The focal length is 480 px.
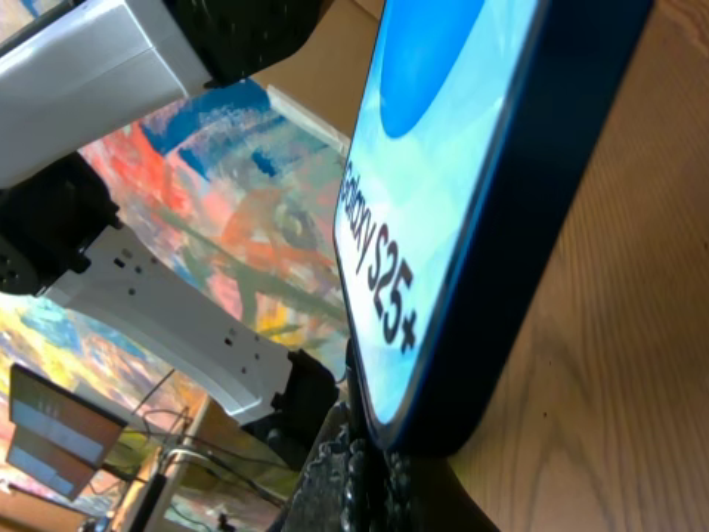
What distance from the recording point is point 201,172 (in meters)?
1.062

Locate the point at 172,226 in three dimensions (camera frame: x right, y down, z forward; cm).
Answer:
(-44.7, -9.6, 117.7)

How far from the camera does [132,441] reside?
6.308 ft

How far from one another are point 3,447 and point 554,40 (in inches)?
112.70

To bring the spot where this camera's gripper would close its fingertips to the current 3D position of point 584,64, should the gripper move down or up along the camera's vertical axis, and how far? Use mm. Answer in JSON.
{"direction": "up", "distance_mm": 50}

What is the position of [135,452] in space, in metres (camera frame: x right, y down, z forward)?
(-0.909, 0.775, 1.986)

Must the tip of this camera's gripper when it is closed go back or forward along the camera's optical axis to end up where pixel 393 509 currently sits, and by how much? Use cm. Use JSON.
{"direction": "back", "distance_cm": 3.4}

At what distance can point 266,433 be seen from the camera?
427 millimetres

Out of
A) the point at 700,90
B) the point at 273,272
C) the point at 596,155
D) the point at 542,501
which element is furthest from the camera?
the point at 273,272

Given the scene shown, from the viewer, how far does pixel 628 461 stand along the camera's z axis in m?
0.295

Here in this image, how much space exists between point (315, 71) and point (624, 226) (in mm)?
619

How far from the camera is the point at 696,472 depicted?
25.8cm

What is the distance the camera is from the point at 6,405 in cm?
194.8

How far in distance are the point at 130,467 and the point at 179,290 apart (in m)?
2.085

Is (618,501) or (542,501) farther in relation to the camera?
(542,501)

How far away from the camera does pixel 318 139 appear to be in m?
0.967

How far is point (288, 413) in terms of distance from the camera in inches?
16.65

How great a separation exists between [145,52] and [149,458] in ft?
6.870

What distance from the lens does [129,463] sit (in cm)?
206.5

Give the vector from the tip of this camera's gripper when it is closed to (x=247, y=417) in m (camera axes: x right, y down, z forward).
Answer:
(-0.094, 0.097, 0.323)

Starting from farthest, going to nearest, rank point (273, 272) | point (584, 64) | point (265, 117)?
point (273, 272), point (265, 117), point (584, 64)

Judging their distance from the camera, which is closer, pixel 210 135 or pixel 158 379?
pixel 210 135

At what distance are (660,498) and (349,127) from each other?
78.0cm

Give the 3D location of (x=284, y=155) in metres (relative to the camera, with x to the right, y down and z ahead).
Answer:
(-0.147, -0.231, 1.008)

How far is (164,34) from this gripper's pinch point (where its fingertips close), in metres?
0.188

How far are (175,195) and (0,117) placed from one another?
90.7cm

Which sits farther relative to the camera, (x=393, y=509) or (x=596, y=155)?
(x=596, y=155)
